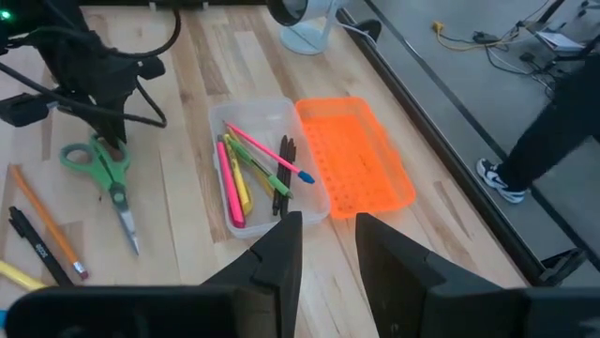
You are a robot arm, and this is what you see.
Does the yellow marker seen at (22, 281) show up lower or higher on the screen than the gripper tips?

The yellow marker seen at (22, 281) is lower in the picture.

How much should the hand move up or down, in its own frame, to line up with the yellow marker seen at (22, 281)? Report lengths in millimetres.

The up/down move of the end effector in its own frame that lines it up with the yellow marker seen at (22, 281) is 158 millimetres down.

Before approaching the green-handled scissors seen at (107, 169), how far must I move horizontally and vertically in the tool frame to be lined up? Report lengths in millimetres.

It's 266 millimetres to the left and 81 millimetres down.

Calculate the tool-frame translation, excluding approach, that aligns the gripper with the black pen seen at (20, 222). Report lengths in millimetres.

In the gripper's frame, pointing the fingers straight at the black pen seen at (20, 222) calls for a shift of 327 millimetres to the left and 116 millimetres down.

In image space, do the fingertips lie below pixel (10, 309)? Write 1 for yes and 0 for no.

0.

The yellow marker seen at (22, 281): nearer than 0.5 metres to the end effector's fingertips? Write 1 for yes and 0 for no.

1

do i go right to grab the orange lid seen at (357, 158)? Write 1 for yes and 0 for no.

1

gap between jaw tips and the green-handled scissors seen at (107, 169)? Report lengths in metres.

0.393 metres away.

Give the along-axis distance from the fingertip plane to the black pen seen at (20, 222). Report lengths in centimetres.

20.3 centimetres more.

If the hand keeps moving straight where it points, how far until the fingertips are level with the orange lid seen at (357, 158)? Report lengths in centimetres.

About 37.8 centimetres.

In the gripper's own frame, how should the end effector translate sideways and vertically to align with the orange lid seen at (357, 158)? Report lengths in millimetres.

The in-plane displacement from the gripper axis to the orange lid seen at (357, 158) amounts to 80 millimetres to the right and 97 millimetres down.

